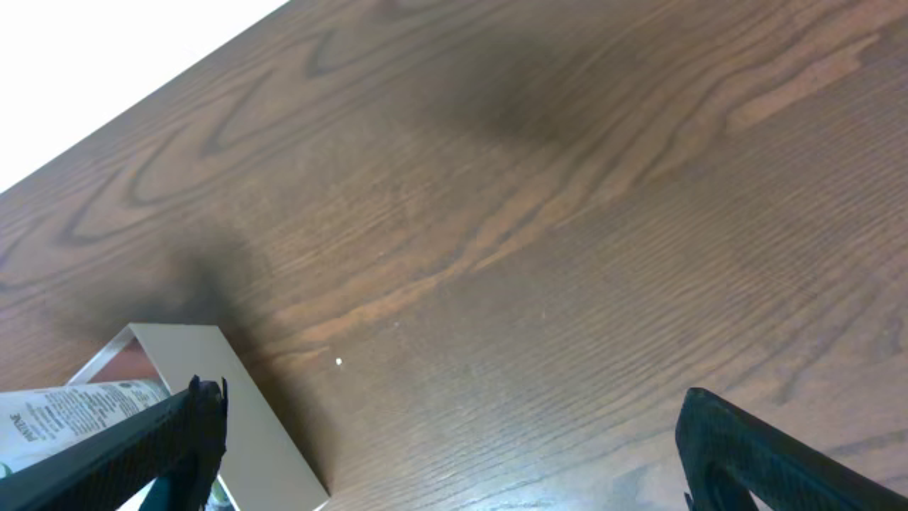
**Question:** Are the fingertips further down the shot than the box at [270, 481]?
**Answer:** No.

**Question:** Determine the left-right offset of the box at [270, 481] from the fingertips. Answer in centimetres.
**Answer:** 13.4 centimetres to the left.

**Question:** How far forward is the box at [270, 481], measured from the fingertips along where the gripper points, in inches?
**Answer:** About 6.5 inches.

